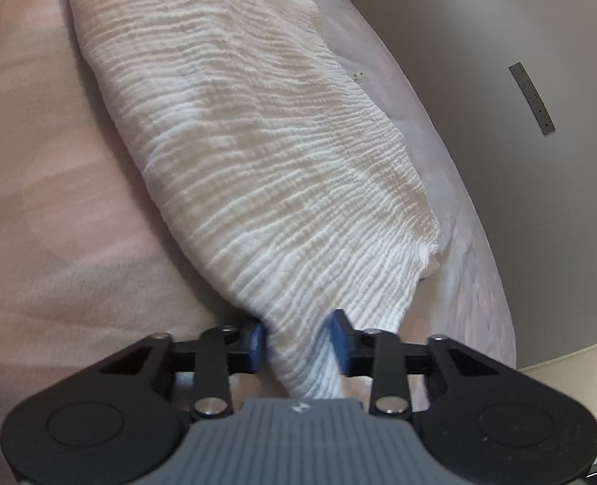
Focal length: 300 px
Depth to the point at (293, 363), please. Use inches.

It's roughly 4.5 inches from the lens.

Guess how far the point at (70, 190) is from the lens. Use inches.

Around 3.5 inches.

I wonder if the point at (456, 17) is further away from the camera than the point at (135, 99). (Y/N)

Y

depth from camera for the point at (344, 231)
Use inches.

That's 6.7 inches.

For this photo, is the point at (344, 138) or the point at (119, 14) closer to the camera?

The point at (119, 14), by the look of it.

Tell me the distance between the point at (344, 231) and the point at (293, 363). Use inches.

The distance is about 3.2 inches.

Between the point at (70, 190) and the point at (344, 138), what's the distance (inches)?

The distance is about 6.9 inches.

